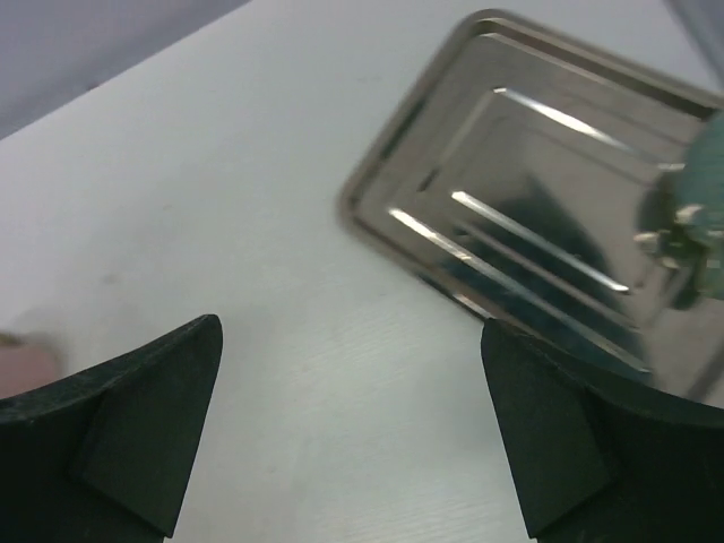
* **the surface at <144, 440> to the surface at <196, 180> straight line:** 44 cm.
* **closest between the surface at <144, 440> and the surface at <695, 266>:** The surface at <144, 440>.
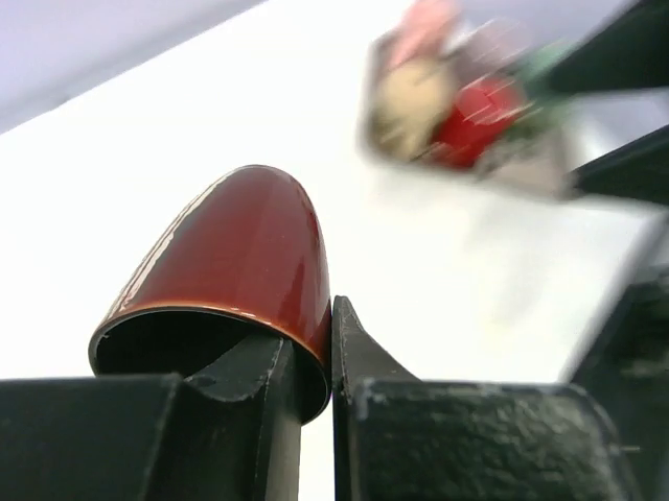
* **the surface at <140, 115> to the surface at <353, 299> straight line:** 37 cm.
